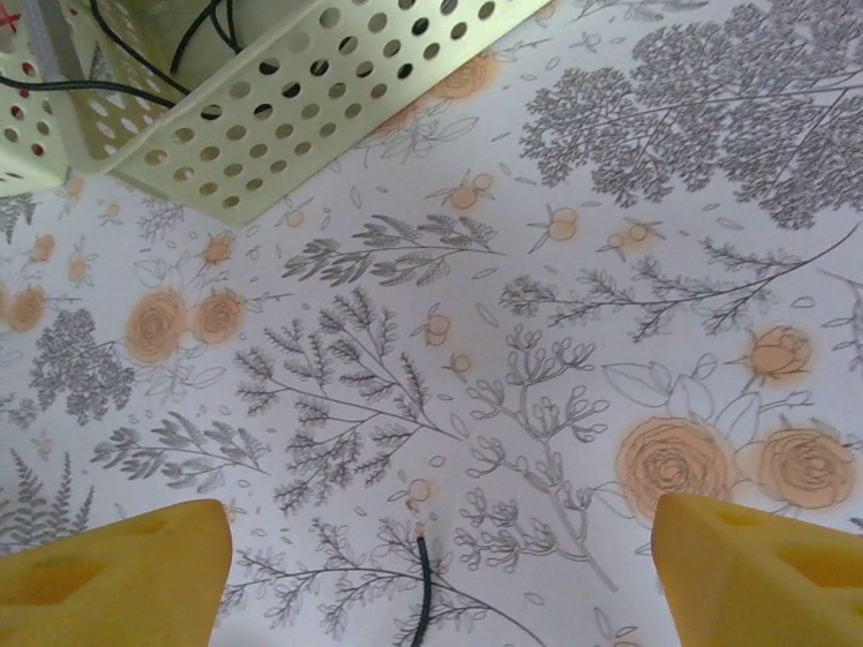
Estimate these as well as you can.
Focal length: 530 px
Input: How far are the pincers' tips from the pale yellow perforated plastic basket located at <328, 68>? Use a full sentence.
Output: Right now, the pale yellow perforated plastic basket located at <328, 68> is 19.2 cm from the gripper tips.
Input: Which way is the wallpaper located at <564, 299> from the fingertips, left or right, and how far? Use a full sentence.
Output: Centering the tool tip on the wallpaper located at <564, 299> calls for a sideways translation of 5.2 cm right.
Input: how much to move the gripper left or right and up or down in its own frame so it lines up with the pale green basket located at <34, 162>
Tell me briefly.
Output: Shift 24.1 cm left and 2.7 cm up.
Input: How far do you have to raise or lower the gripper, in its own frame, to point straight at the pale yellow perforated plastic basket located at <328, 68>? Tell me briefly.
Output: Shift 7.6 cm up.
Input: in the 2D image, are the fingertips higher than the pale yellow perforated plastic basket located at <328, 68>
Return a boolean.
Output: False.
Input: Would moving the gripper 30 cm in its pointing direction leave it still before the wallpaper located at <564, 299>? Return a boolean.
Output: false
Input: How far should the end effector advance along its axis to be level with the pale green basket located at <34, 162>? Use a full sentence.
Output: The forward offset of the pale green basket located at <34, 162> from the gripper's fingertips along the tool axis is 25.8 cm.
